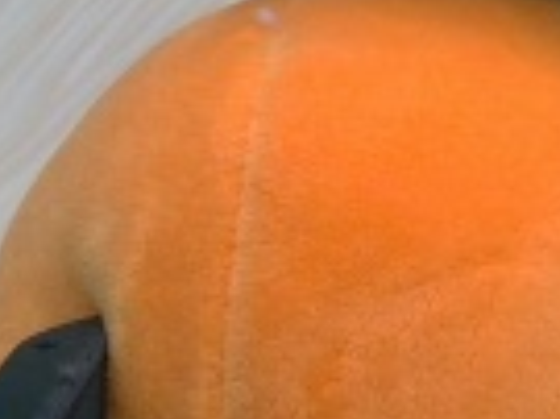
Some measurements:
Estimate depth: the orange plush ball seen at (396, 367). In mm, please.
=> around 81mm
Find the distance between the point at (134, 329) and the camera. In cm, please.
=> around 8.6cm
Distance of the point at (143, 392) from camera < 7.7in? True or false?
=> true
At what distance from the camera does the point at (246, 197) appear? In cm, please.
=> around 8.7cm
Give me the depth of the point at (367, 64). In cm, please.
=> around 9.3cm
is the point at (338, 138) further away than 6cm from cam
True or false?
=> true
